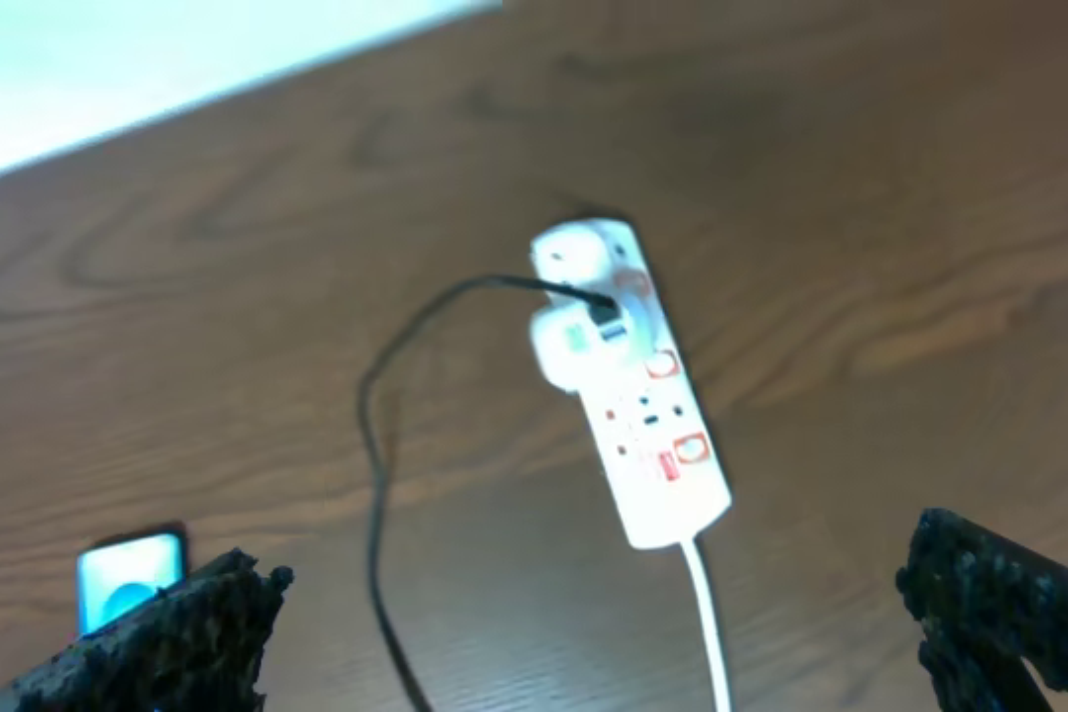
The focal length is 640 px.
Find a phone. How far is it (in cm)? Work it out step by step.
Position in the image: (131, 574)
Opposite edges: (77, 596), (186, 536)
Size in the image = sqrt((186 - 77)^2 + (596 - 536)^2) = 124 px
Actual size: about 8.0 cm
Distance = focal length * actual size / size in the image = 640 * 8.0 / 124 = 41.3 cm
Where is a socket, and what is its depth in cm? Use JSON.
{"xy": [623, 404], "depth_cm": 39.0}
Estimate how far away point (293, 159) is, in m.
0.484
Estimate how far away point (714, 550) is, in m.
0.391
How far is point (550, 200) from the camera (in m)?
0.452
